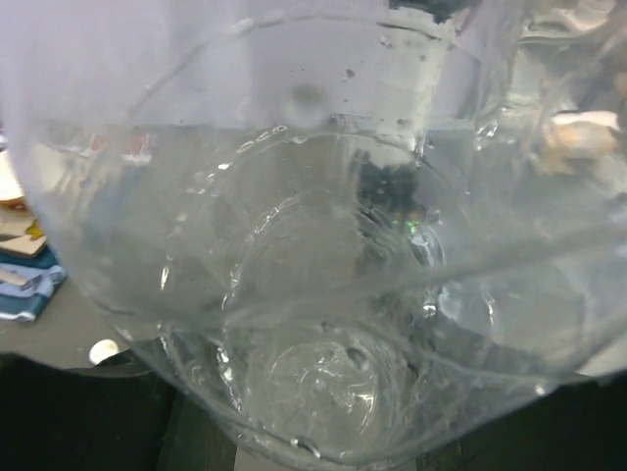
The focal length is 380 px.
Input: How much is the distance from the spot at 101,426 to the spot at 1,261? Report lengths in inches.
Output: 27
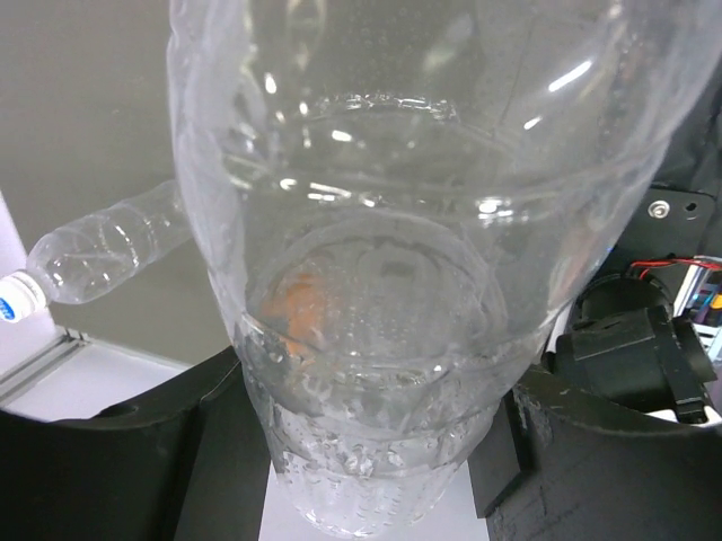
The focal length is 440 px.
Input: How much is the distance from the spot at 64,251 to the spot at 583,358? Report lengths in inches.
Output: 15
